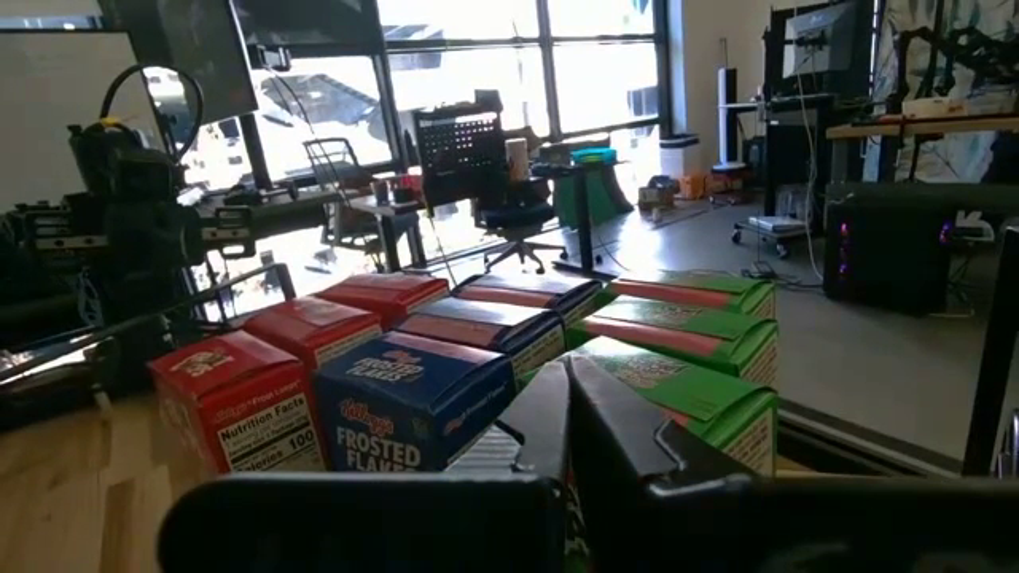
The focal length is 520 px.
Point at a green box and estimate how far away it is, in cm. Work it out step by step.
Pixel: (726, 341)
Opposite edges: (588, 317), (775, 354)
Apparent size = sqrt((775 - 588)^2 + (354 - 317)^2) = 191 px
True size: about 7.6 cm
Distance = focal length * true size / apparent size = 520 * 7.6 / 191 = 20.7 cm
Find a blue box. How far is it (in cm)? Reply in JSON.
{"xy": [518, 331], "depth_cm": 21.7}
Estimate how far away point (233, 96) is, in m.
1.062
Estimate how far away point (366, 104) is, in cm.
379.2
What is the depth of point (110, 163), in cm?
48.8
